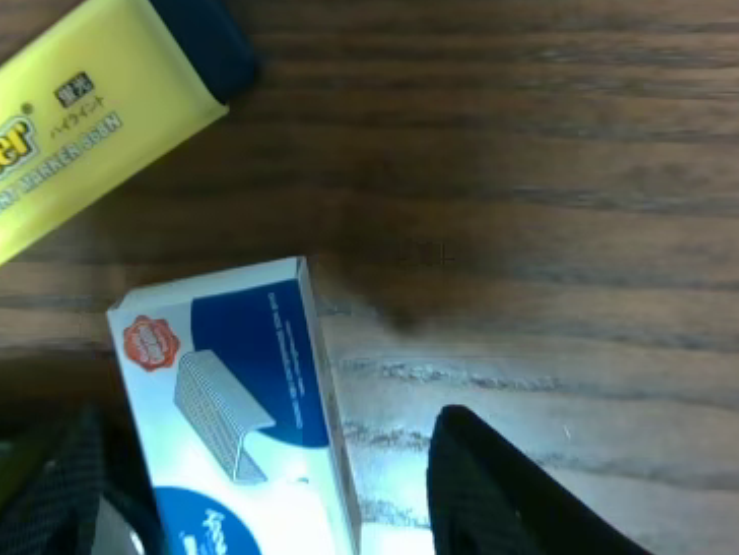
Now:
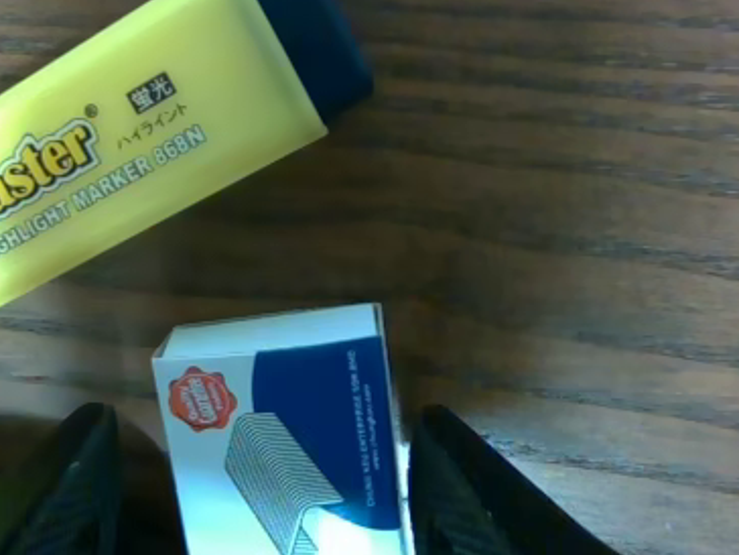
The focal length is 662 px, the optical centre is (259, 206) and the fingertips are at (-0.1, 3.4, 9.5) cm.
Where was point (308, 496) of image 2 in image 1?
[246, 422]
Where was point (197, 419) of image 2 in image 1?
[148, 361]
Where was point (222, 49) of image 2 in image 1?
[128, 49]
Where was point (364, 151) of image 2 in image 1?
[268, 125]
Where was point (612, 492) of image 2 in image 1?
[515, 407]
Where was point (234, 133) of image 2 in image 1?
[146, 117]
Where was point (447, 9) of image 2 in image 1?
out of view
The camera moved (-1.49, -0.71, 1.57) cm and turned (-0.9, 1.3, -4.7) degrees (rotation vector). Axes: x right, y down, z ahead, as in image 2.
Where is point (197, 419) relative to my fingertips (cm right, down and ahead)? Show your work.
Match in image 1: (148, 361)
Lens distortion: small
With the camera's turn undone = (148, 361) rotated by (0.9, -1.3, 4.7) degrees = (121, 340)
Shift in y = 340 - 419 = -79 px
Pixels from centre = 340 - 206 = 134 px
Depth = (focal length × move down - pixels from centre × move ahead) / shift = (662 × (-0.71) - 134 × 1.57) / (-79) = (-470.02 - 210.38) / (-79) = -680.4 / (-79) = 8.6 cm
Right of the camera = (x - centre x) × depth / focal length = (197 - 259) × 8.6 / 662 = -0.8 cm
Down from the camera = (y - centre y) × depth / focal length = (419 - 206) × 8.6 / 662 = 2.8 cm
From the fingertips = (right, down, depth) - fingertips = (-0.8, 2.8, 8.6) - (-0.1, 3.4, 9.5) = (-0.7, -0.6, -0.9) cm
Between the fingers? yes
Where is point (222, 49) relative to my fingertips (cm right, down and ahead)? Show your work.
Match in image 1: (128, 49)
Lens distortion: small
With the camera's turn undone = (128, 49) rotated by (0.9, -1.3, 4.7) degrees = (126, 26)
Shift in x = 126 - 222 = -96 px
Pixels from centre = 126 - 259 = -133 px
Depth = (focal length × move right - pixels from centre × move ahead) / shift = (662 × (-1.49) - (-133) × 1.57) / (-96) = (-986.38 - (-208.81)) / (-96) = -777.57 / (-96) = 8.1 cm
Right of the camera = (x - centre x) × depth / focal length = (222 - 259) × 8.1 / 662 = -0.5 cm
Down from the camera = (y - centre y) × depth / focal length = (49 - 206) × 8.1 / 662 = -1.9 cm
From the fingertips = (right, down, depth) - fingertips = (-0.5, -1.9, 8.1) - (-0.1, 3.4, 9.5) = (-0.4, -5.3, -1.4) cm
Between the fingers? no
